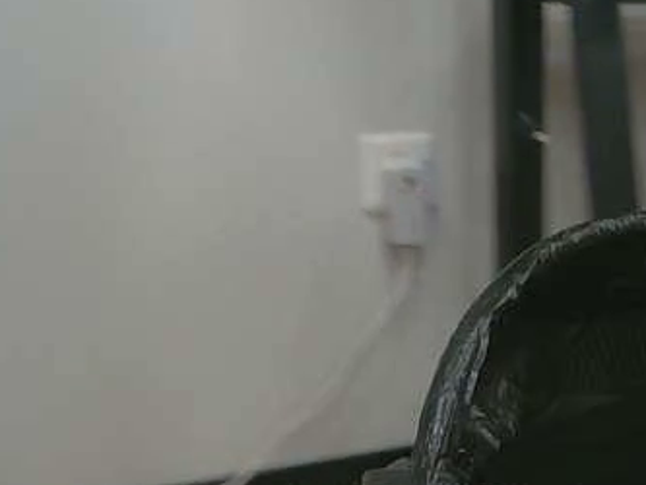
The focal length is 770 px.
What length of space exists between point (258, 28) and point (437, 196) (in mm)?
265

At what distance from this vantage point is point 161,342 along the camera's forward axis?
2.713ft

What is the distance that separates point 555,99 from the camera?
887mm

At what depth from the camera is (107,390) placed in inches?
32.32

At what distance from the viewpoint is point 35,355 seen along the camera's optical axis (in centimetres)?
80.0

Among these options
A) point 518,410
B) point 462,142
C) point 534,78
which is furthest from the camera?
point 462,142

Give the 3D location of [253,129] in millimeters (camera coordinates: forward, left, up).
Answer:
(818, 72, 117)

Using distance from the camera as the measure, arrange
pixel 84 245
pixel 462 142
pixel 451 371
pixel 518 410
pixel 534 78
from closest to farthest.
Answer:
1. pixel 451 371
2. pixel 518 410
3. pixel 534 78
4. pixel 84 245
5. pixel 462 142

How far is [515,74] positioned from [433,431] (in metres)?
0.598

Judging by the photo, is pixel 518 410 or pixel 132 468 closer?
pixel 518 410

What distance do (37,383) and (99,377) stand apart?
61 millimetres

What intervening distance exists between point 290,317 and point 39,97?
334mm

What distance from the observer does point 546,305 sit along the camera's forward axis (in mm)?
237

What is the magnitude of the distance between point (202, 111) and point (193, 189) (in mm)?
80

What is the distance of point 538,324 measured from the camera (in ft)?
0.784

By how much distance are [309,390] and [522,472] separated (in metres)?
0.637

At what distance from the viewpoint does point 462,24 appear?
33.58 inches

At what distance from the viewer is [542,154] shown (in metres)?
0.742

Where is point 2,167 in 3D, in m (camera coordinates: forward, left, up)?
(0.770, 0.309, 0.071)

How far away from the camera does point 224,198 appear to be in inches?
32.32

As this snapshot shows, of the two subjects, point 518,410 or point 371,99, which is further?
point 371,99

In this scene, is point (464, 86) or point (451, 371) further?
point (464, 86)

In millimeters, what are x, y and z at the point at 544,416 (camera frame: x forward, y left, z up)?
(249, -75, -59)
